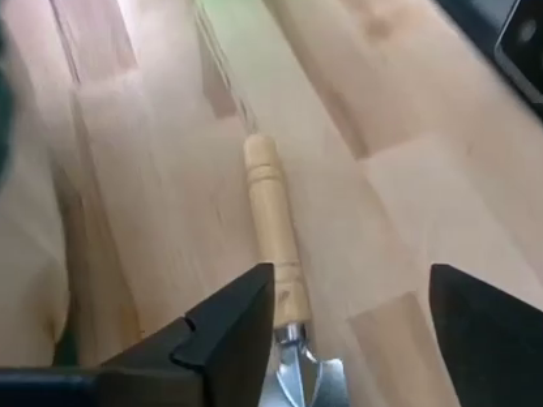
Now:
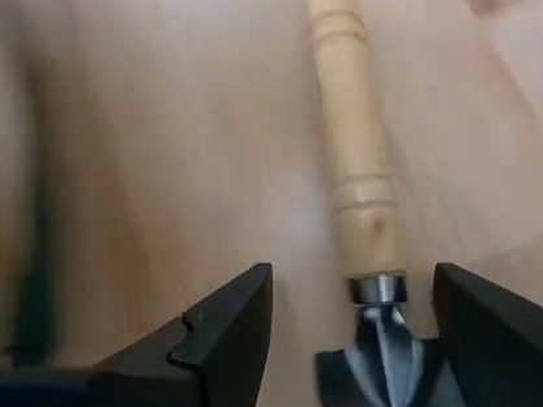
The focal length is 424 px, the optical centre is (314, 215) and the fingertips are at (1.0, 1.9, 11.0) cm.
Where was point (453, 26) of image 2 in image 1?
[341, 165]
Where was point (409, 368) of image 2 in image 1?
[315, 381]
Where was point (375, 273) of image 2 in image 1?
[285, 323]
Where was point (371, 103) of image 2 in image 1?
[286, 219]
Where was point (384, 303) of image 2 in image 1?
[294, 340]
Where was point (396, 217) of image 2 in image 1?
[301, 288]
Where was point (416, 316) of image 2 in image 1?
[319, 350]
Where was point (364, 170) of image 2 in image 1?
[279, 260]
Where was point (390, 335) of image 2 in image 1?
[302, 361]
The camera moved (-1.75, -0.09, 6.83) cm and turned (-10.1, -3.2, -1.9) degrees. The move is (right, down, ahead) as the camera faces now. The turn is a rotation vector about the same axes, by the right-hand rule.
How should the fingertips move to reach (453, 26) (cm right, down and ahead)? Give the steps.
In image 1: (341, 165)
Lens distortion: small
Corrected for the turn = (341, 165) rotated by (10.1, 3.2, 1.9) degrees = (369, 88)
Shift in x = 369 − 453 = -84 px
Pixels from centre = 369 − 314 = 55 px
Depth = (focal length × move right − pixels from centre × move ahead) / shift = (424 × (-1.75) − 55 × 6.83) / (-84) = (-742 − 375.65) / (-84) = -1117.65 / (-84) = 13.3 cm
Right of the camera = (x − centre x) × depth / focal length = (453 − 314) × 13.3 / 424 = 4.4 cm
Down from the camera = (y − centre y) × depth / focal length = (26 − 215) × 13.3 / 424 = -5.9 cm
From the fingertips = (right, down, depth) − fingertips = (4.4, -5.9, 13.3) − (1.0, 1.9, 11.0) = (3.4, -7.8, 2.3) cm
If I closed now, would that point be between the fingertips? no
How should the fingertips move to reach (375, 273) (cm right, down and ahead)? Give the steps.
In image 1: (285, 323)
Lens distortion: small
Corrected for the turn = (285, 323) rotated by (10.1, 3.2, 1.9) degrees = (307, 245)
Shift in x = 307 − 375 = -68 px
Pixels from centre = 307 − 314 = -7 px
Depth = (focal length × move right − pixels from centre × move ahead) / shift = (424 × (-1.75) − (-7) × 6.83) / (-68) = (-742 − (-47.81)) / (-68) = -694.19 / (-68) = 10.2 cm
Right of the camera = (x − centre x) × depth / focal length = (375 − 314) × 10.2 / 424 = 1.5 cm
Down from the camera = (y − centre y) × depth / focal length = (273 − 215) × 10.2 / 424 = 1.4 cm
From the fingertips = (right, down, depth) − fingertips = (1.5, 1.4, 10.2) − (1.0, 1.9, 11.0) = (0.5, -0.5, -0.8) cm
If I closed now, would that point be between the fingertips? yes
